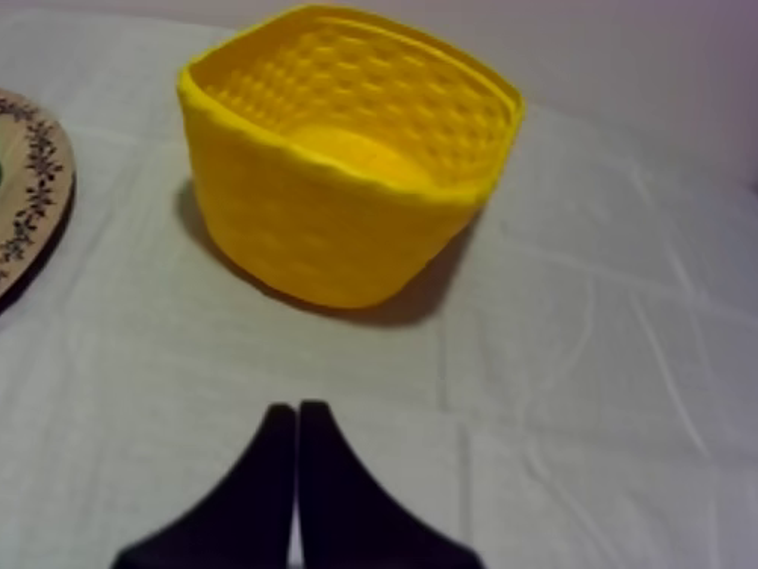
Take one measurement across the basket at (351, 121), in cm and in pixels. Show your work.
Real span ≈ 16.2 cm
Edges: (178, 93), (476, 212)
Span in pixels = √((476 - 178)² + (212 - 93)²) = 321 px
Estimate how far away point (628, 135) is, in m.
0.620
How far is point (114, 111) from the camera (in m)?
0.440
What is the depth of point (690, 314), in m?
0.422
